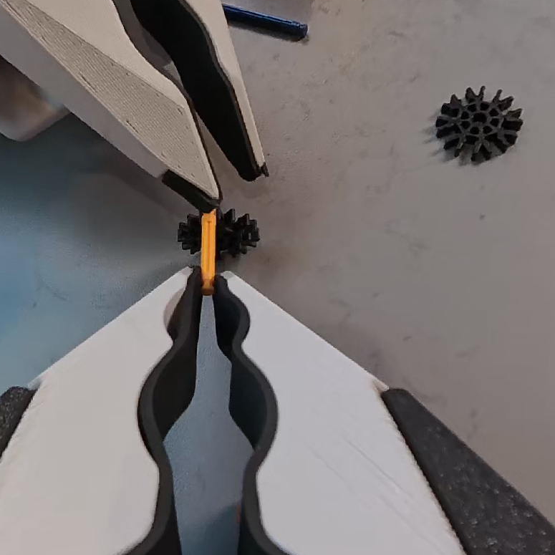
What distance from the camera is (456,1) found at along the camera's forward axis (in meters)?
0.204

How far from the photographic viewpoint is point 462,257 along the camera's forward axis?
0.552 ft

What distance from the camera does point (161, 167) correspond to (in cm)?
14.3

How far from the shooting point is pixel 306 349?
107mm

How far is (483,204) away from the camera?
6.84 inches

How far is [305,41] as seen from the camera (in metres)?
0.205

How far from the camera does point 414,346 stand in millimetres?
159

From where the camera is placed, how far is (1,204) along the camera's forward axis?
194 millimetres
